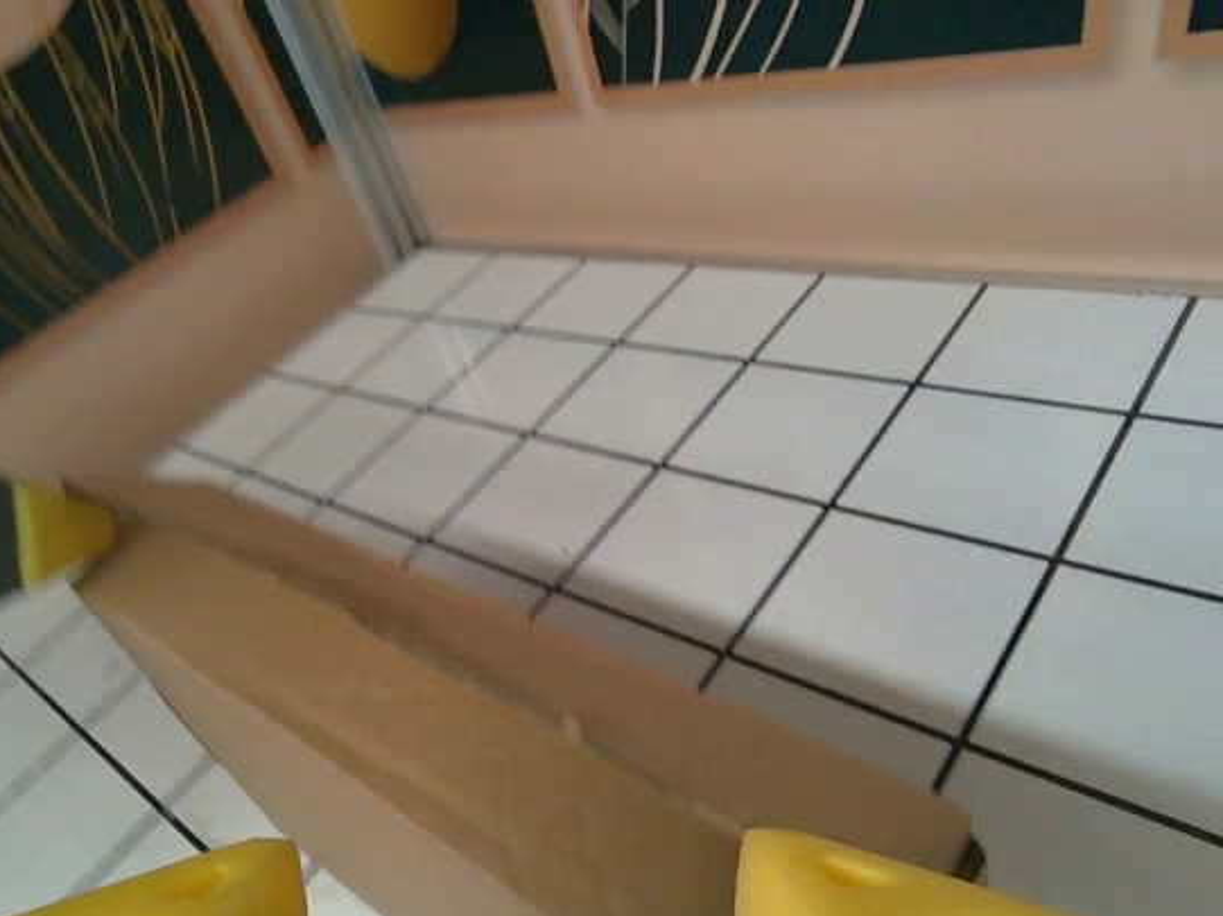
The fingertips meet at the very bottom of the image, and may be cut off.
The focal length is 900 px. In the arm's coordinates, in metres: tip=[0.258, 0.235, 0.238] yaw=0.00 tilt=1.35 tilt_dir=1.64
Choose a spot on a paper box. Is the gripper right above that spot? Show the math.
Paper box: pixel (523, 781)
Spot straight below the gripper: below the image
Gap right in the image ≈ -0.020 m
Gap up in the image ≈ 0.063 m
Image right, in the arm's axes = (cos(yaw), sin(yaw)) = (cos(0.00), sin(0.00)) = (1.000, 0.000)
Image up, in the arm's axes = (-sin(yaw), cos(yaw)) = (0.000, 1.000)
Move = gap right × image right + gap up × image up = -0.020 × (1.000, 0.000) + 0.063 × (0.000, 1.000) = (-0.020, 0.063) m
Target = tip + move = (0.258, 0.235) + (-0.020, 0.063) = (0.238, 0.298) m
Distance to move = √((-0.020)² + 0.063²) = 0.066 m
Lined up (within 0.02 m)? 0.066 ≥ 0.02, so no
